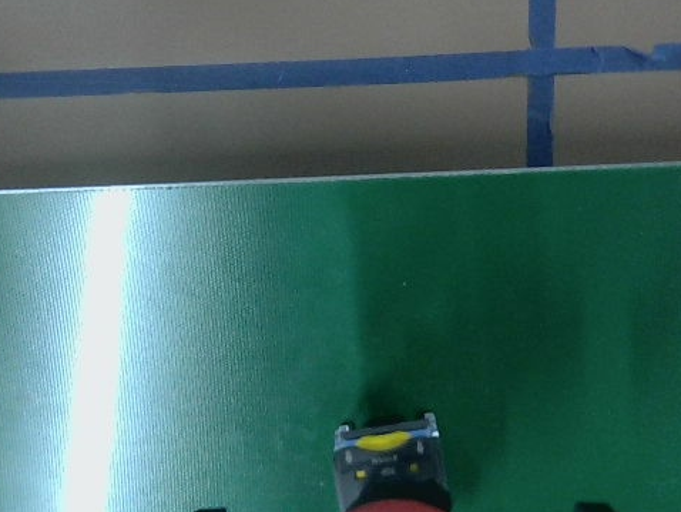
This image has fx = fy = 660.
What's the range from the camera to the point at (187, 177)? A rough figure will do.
About 265 mm.
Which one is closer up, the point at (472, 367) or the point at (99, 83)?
The point at (472, 367).
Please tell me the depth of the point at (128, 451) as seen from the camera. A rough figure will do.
About 206 mm.
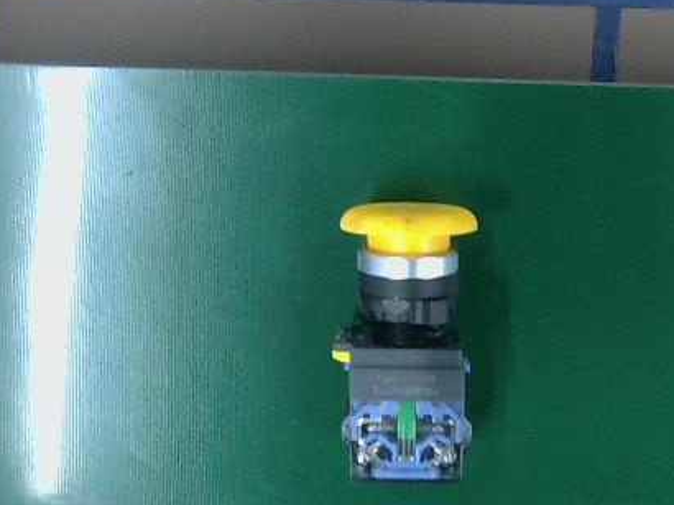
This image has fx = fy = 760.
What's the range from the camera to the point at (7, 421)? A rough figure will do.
About 253 mm.
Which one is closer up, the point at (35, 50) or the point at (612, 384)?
The point at (612, 384).
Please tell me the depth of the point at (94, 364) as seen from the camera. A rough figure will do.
About 249 mm.
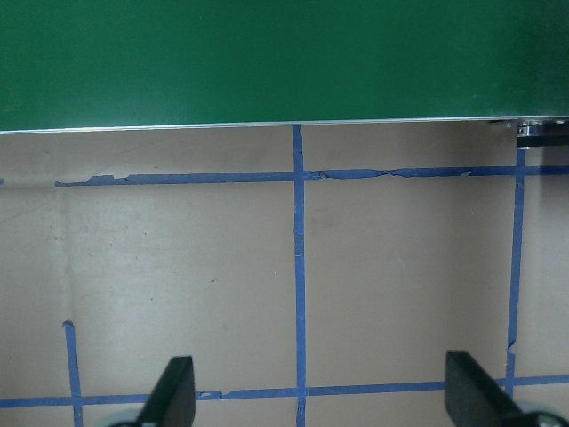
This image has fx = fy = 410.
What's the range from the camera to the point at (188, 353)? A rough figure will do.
About 451 mm.
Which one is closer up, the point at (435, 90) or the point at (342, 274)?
The point at (435, 90).
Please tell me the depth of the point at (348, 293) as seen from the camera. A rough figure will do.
About 449 mm.
